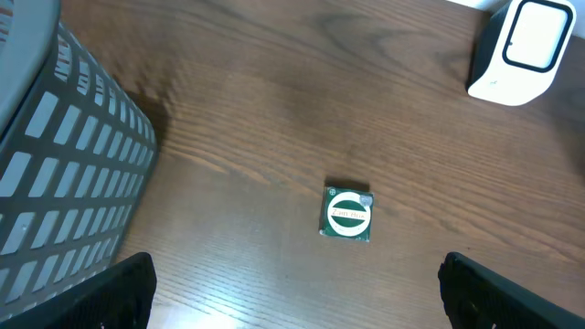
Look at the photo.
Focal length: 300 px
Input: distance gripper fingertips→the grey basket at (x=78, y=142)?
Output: 194 mm
